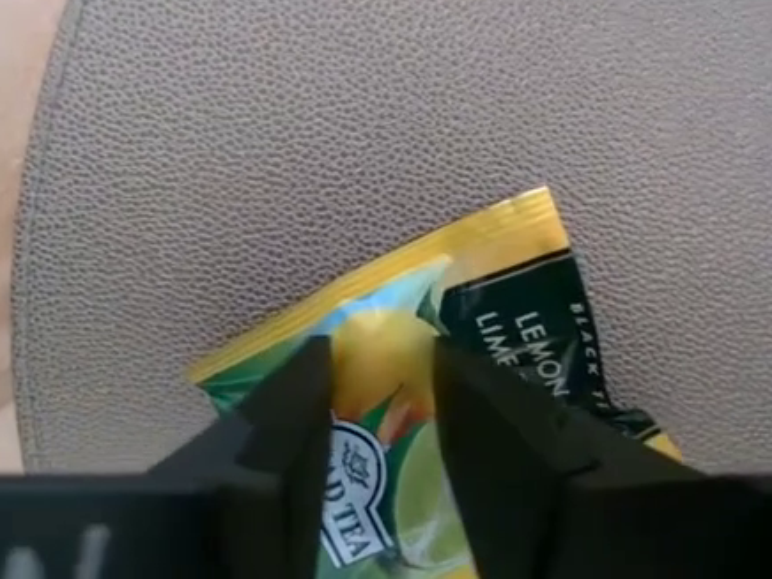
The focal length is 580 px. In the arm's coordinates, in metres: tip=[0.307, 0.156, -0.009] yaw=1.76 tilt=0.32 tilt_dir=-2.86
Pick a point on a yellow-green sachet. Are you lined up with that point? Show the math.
Yellow-green sachet: pixel (519, 310)
Where the gripper would land: (385, 365)
Offset right in the picture ≈ 0.024 m
Offset up in the picture ≈ 0.012 m
Picture right, in the arm's axes = (cos(yaw), sin(yaw)) = (cos(1.76), sin(1.76)) = (-0.188, 0.982)
Picture up, in the arm's axes = (-sin(yaw), cos(yaw)) = (-0.982, -0.188)
Move = offset right × picture right + offset up × picture up = 0.024 × (-0.188, 0.982) + 0.012 × (-0.982, -0.188) = (-0.016, 0.021) m
New position = tip + move = (0.307, 0.156) + (-0.016, 0.021) = (0.291, 0.177) m
Length of the move = √((-0.016)² + 0.021²) = 0.026 m
Lined up (within 0.02 m)? 0.026 ≥ 0.02, so no
